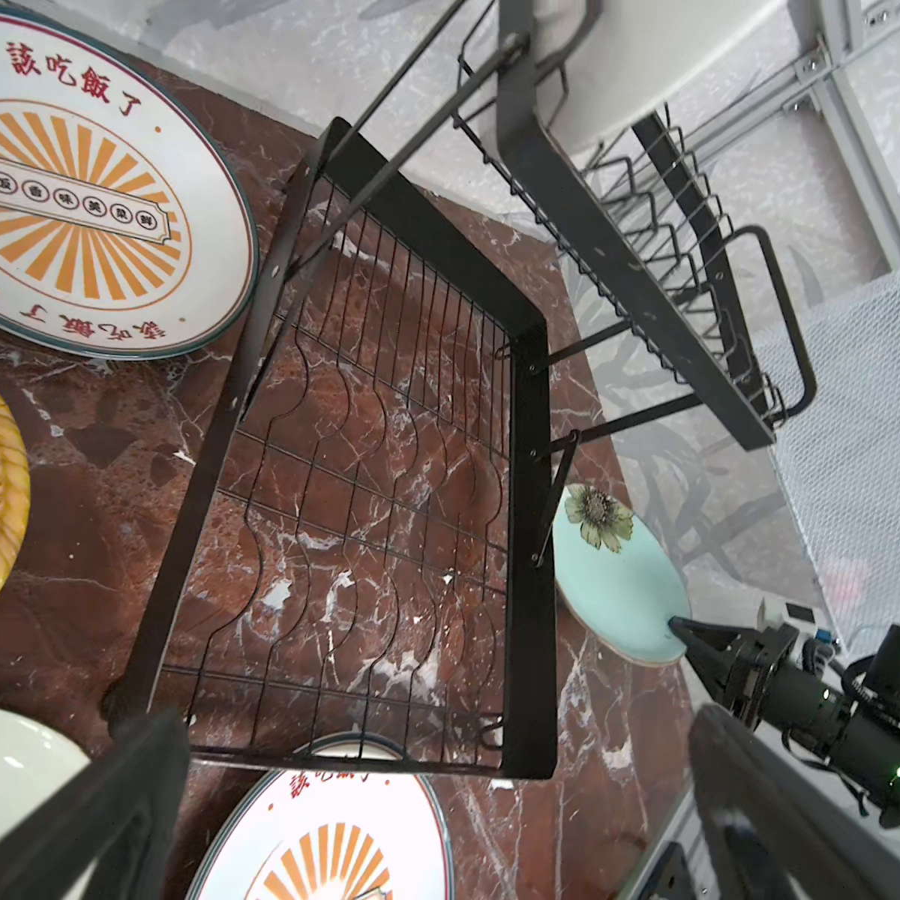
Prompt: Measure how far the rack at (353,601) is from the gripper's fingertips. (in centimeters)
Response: 27.9 cm.

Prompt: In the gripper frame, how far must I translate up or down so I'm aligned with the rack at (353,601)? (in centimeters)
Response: Down 16.6 cm.

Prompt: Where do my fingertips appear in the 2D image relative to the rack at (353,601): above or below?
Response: Below.

